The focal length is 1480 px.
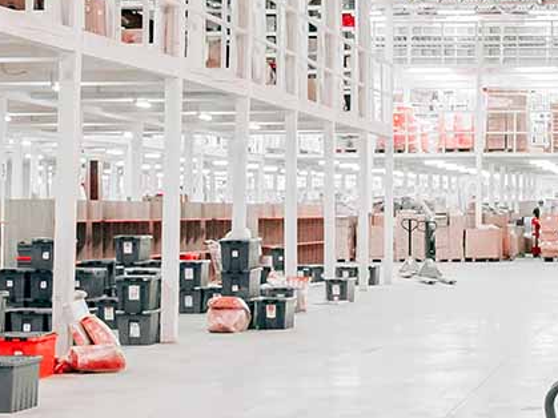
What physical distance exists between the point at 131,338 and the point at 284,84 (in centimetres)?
555

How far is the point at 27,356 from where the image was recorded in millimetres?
11592

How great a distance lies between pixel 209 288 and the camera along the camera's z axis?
20935 mm

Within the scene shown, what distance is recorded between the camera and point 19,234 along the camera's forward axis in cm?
2095

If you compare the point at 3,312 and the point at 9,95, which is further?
the point at 9,95

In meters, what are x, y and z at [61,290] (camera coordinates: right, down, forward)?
(-2.07, 0.78, 14.10)

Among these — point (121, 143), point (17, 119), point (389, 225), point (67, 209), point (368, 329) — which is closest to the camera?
point (67, 209)

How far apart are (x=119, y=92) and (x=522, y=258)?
28.1 m

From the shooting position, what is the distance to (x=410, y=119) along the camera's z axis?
43.6 metres

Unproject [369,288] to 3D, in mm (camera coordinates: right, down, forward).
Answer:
(1783, 1562, 29022)

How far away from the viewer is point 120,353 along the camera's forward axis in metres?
14.0

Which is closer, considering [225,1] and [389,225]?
[225,1]

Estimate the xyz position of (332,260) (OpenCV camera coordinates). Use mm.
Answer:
(901, 869, 24950)

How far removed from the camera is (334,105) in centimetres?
2471

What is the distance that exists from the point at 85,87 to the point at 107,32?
437cm

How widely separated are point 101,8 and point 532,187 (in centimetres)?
5395

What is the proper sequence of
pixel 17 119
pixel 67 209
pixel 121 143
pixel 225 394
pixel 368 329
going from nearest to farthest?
1. pixel 225 394
2. pixel 67 209
3. pixel 368 329
4. pixel 17 119
5. pixel 121 143

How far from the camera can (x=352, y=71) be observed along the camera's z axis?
27041 millimetres

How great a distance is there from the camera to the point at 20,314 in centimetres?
1463

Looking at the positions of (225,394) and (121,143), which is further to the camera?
(121,143)

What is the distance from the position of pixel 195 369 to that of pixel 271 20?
35.6 ft

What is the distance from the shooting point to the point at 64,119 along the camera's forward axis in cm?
1417

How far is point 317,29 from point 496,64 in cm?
2143
